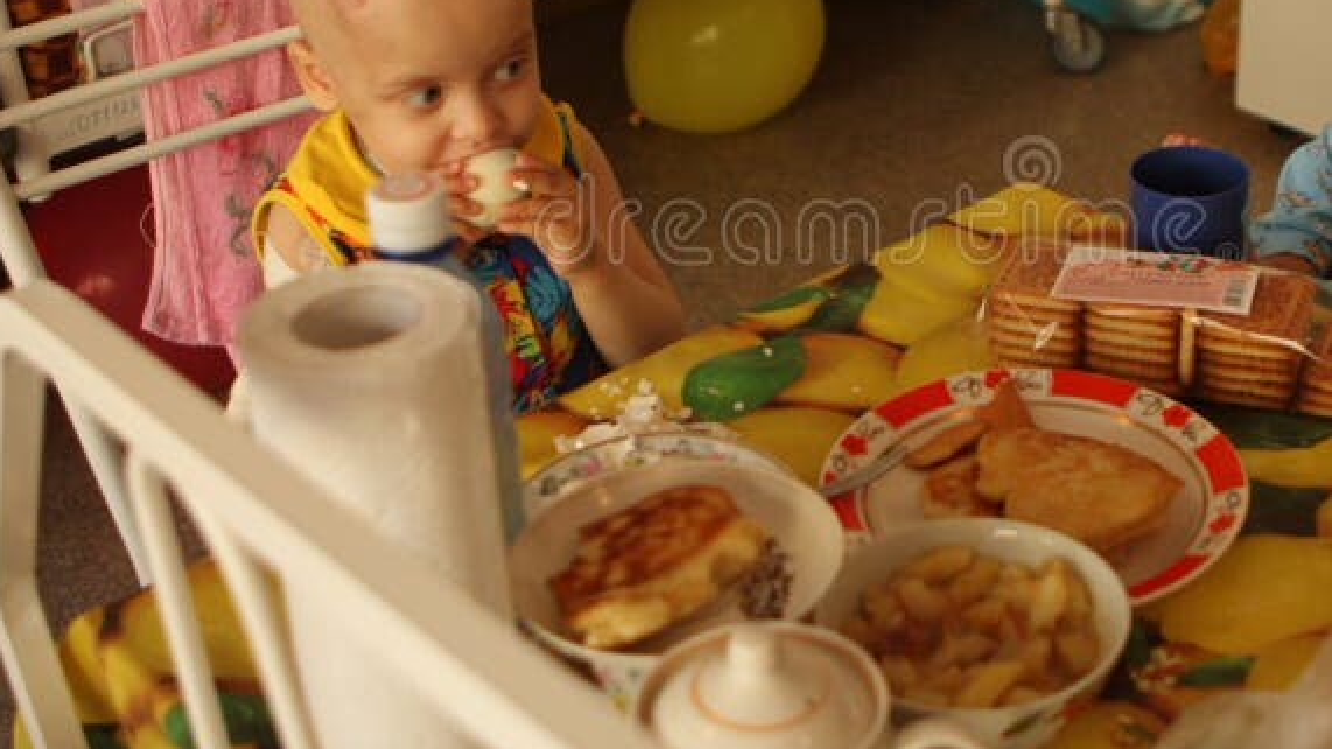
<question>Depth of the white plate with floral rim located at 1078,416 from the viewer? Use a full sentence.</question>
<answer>From where the picture was taken, the white plate with floral rim located at 1078,416 is about 1610 mm away.</answer>
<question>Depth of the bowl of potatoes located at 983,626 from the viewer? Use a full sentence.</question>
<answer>From where the picture was taken, the bowl of potatoes located at 983,626 is about 1381 mm away.</answer>
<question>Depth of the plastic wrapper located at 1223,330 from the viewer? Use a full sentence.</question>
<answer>From where the picture was taken, the plastic wrapper located at 1223,330 is about 1606 mm away.</answer>
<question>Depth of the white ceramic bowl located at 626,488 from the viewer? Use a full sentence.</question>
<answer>From where the picture was taken, the white ceramic bowl located at 626,488 is about 1441 mm away.</answer>
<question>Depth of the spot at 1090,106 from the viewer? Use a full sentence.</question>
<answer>From where the picture was taken, the spot at 1090,106 is about 3576 mm away.</answer>
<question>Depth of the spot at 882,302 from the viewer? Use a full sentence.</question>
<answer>From where the picture was taken, the spot at 882,302 is about 1749 mm away.</answer>
